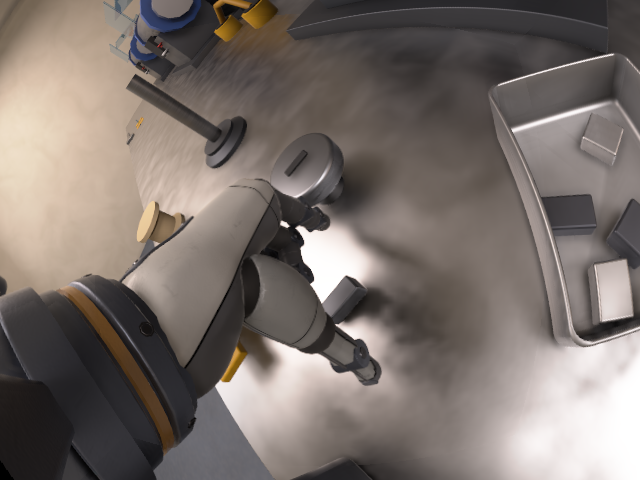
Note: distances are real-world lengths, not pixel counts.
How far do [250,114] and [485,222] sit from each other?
1.310ft

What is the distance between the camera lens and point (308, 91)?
0.356 metres

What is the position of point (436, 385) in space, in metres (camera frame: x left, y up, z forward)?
(-0.074, -0.092, 0.156)

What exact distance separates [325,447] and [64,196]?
12.076 feet

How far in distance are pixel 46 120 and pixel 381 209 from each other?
11.758 ft

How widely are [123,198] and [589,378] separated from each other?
12.342 ft

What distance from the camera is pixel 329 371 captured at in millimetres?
205

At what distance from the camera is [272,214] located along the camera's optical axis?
0.126 meters

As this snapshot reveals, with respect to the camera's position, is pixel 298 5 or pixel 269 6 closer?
pixel 298 5

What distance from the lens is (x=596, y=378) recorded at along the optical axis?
0.096 metres

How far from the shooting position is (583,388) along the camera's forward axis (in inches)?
3.91

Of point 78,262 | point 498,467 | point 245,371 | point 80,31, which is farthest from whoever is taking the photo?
point 78,262

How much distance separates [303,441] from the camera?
194 mm

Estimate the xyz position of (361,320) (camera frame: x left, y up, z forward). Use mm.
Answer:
(-31, -59, 205)

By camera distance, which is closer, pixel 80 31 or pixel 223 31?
pixel 223 31

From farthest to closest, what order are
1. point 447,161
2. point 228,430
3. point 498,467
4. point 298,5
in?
point 228,430, point 298,5, point 447,161, point 498,467

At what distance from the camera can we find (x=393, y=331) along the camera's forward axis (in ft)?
0.615

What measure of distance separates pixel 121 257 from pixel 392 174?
3.906 metres

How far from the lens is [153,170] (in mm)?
726

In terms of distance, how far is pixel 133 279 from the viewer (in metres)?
0.073

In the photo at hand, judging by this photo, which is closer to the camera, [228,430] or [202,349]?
[202,349]

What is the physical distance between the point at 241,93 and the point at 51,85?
3192mm

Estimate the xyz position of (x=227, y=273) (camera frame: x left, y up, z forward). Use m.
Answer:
(0.029, -0.010, 0.086)
